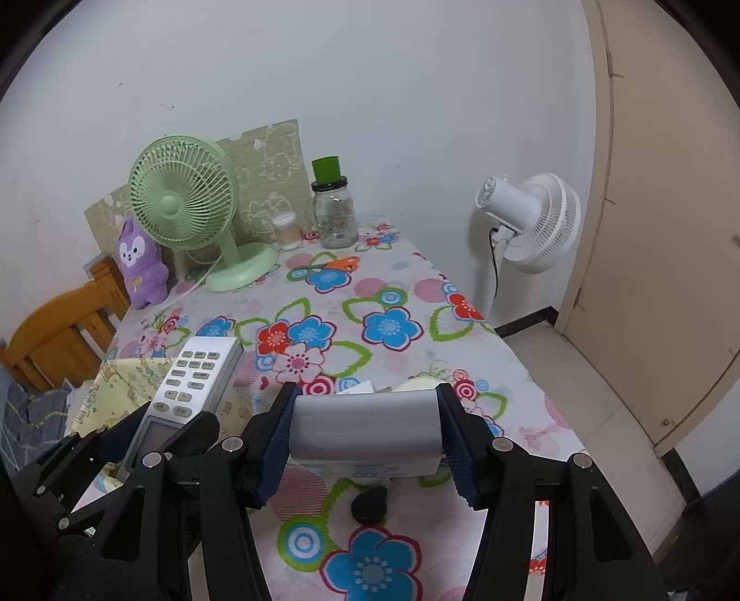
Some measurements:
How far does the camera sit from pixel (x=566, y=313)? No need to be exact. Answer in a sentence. In this image, the depth of pixel (x=566, y=313) is roughly 1.13 meters.
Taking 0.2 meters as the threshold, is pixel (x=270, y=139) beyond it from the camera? Yes
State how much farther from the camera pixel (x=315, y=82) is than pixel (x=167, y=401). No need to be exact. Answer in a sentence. Behind pixel (x=167, y=401), at a greater camera distance, sits pixel (x=315, y=82), by 0.32 meters.
